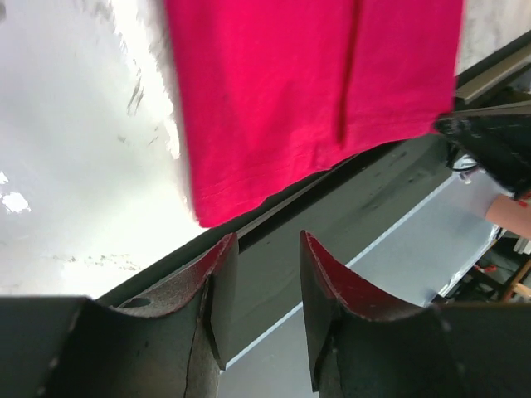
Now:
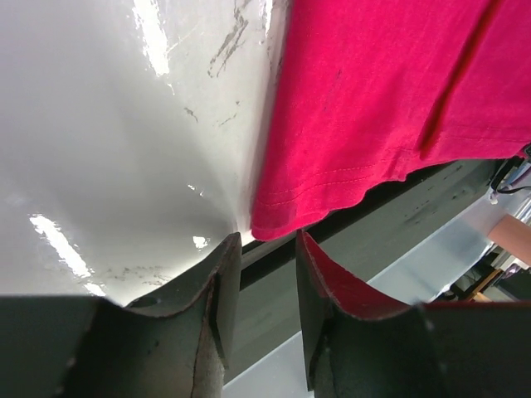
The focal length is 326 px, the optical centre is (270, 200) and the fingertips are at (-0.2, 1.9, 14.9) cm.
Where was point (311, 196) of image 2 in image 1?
[238, 189]
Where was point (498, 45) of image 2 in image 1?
[376, 50]
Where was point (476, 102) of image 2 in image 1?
[375, 96]
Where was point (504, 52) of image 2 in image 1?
[383, 54]
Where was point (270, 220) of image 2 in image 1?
[206, 211]
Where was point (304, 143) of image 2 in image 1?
[214, 150]
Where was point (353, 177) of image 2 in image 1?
[270, 170]
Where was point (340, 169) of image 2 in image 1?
[256, 165]
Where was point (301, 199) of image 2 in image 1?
[229, 192]
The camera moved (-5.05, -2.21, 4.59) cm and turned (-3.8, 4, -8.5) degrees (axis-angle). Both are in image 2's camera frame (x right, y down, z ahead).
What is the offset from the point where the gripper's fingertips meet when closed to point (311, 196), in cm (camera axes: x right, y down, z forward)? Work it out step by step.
Same point in image 1: (238, 189)
Lens distortion: small
With the camera's turn undone = (238, 189) rotated by (3.8, -4, 8.5) degrees = (218, 161)
Parallax in x = 218 - 311 = -93 px
Pixels from centre = 218 - 270 = -52 px
Depth = (focal length · move right - pixels from centre · move ahead) / parallax = (326 · (-5.05) - (-52) · 4.59) / (-93) = (-1646.3 - (-238.68)) / (-93) = -1407.62 / (-93) = 15.1 cm
Right of the camera = (x - centre x) · depth / focal length = (311 - 270) · 15.1 / 326 = 1.9 cm
Down from the camera = (y - centre y) · depth / focal length = (196 - 200) · 15.1 / 326 = -0.2 cm
Offset = (right, down, depth) - fingertips = (1.9, -0.2, 15.1) - (-0.2, 1.9, 14.9) = (2.1, -2.1, 0.2) cm
Is that point where the fingertips would close? no
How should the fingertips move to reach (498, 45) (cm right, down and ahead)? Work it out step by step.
Same point in image 1: (376, 50)
Lens distortion: small
With the camera's turn undone = (376, 50) rotated by (3.8, -4, 8.5) degrees = (377, 43)
Parallax in x = 377 - 498 = -121 px
Pixels from centre = 377 - 270 = 107 px
Depth = (focal length · move right - pixels from centre · move ahead) / parallax = (326 · (-5.05) - 107 · 4.59) / (-121) = (-1646.3 - 491.13) / (-121) = -2137.43 / (-121) = 17.7 cm
Right of the camera ≈ 12.6 cm
Down from the camera ≈ -8.6 cm
Offset = (right, down, depth) - fingertips = (12.6, -8.6, 17.7) - (-0.2, 1.9, 14.9) = (12.8, -10.5, 2.8) cm
Is that point where the fingertips would close? no
